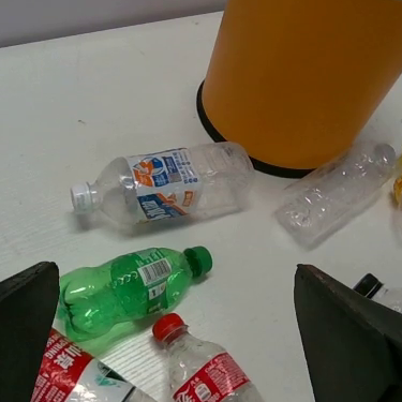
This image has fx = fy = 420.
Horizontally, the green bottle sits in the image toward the left.
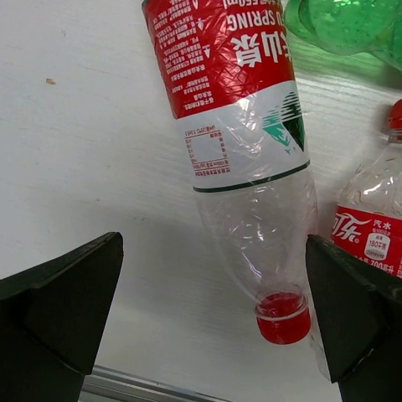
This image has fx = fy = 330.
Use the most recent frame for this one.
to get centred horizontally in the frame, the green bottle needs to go left.
